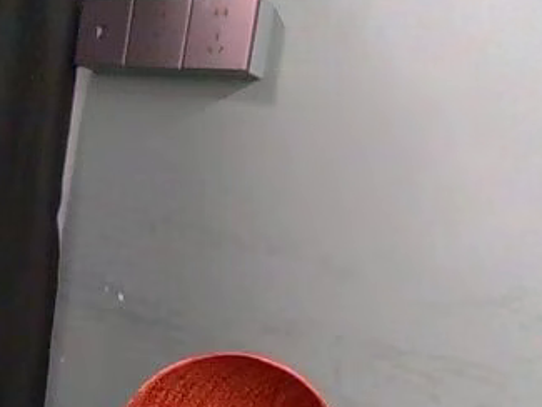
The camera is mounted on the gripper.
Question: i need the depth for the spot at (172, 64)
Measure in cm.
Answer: 78.3 cm.

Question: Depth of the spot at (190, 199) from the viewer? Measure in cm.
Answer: 80.7 cm.

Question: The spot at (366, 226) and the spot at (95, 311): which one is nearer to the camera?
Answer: The spot at (366, 226).

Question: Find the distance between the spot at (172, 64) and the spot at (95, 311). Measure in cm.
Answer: 34.2 cm.

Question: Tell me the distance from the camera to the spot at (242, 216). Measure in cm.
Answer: 77.6 cm.

